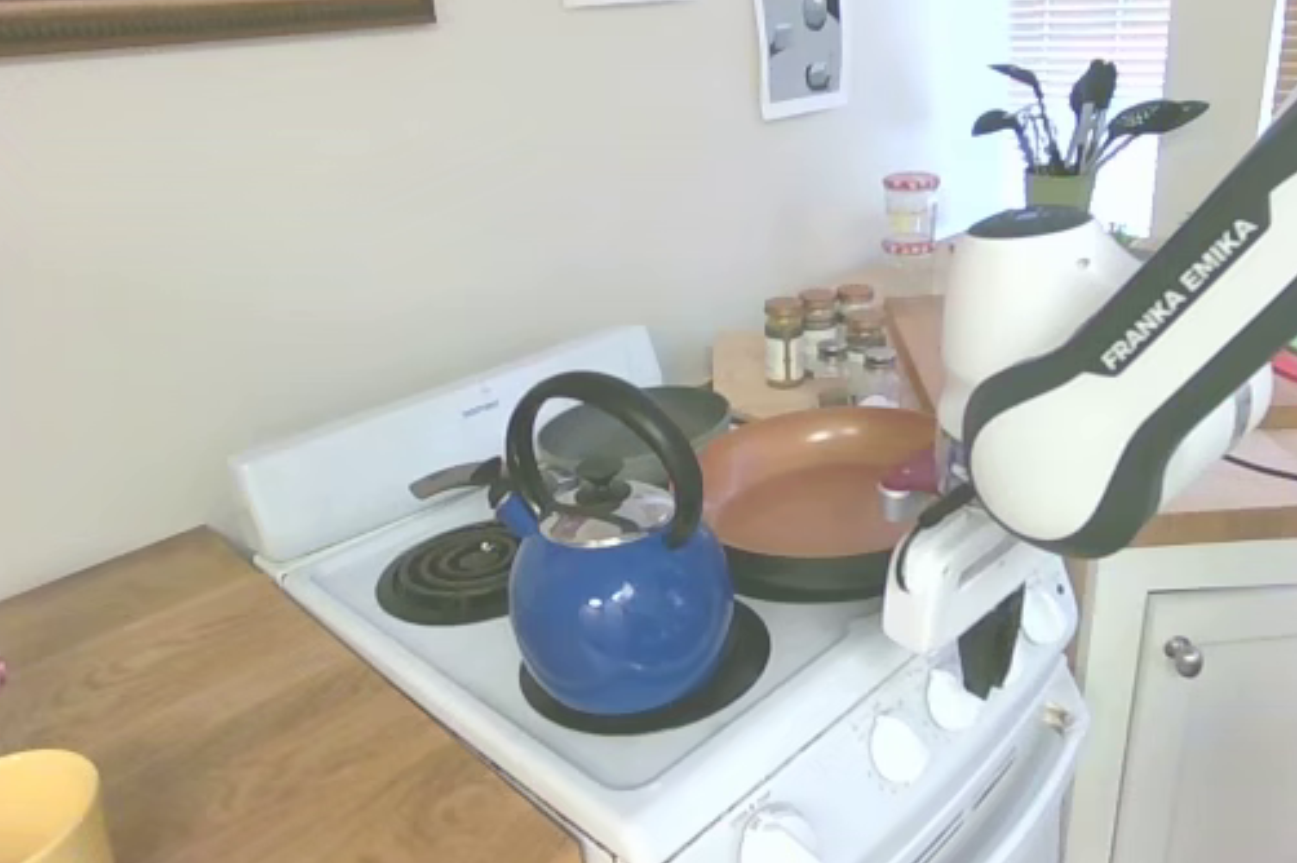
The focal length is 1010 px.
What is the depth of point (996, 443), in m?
0.472
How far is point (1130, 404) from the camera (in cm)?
42.7
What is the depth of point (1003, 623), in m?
0.688
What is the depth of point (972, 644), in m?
0.696
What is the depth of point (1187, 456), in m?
0.465
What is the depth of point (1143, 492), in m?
0.441
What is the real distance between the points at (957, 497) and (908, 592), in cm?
6.4
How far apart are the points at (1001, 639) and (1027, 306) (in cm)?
26.2
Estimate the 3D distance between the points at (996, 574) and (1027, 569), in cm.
4.0
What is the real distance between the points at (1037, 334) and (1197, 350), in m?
0.148
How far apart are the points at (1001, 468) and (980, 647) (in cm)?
26.1
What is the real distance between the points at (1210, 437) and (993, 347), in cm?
12.3
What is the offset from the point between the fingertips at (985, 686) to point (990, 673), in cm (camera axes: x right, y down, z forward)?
-0.4, -1.6, -2.7
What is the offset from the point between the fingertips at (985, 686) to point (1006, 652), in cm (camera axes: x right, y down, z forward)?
0.9, -2.9, -2.0
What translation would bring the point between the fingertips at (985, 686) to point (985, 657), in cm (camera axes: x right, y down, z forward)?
-0.9, -2.9, -3.4
